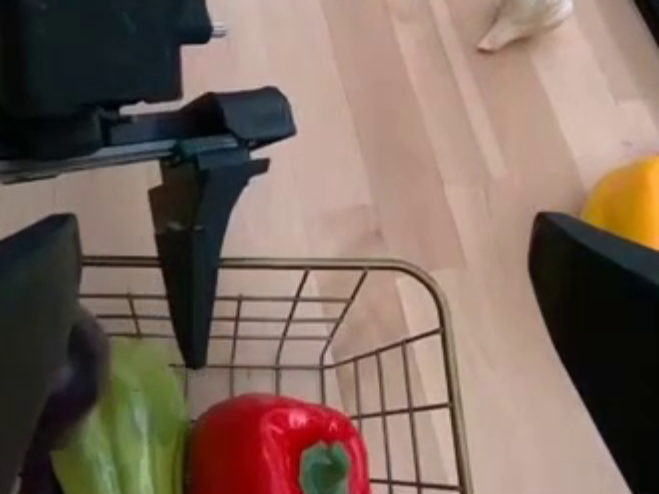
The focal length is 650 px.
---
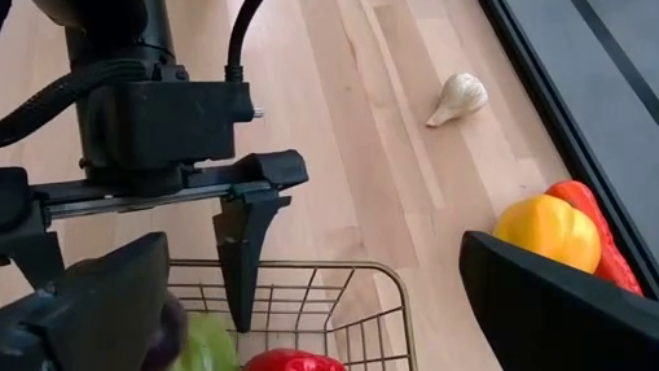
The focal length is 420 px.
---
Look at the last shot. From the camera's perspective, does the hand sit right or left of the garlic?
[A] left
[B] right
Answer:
A
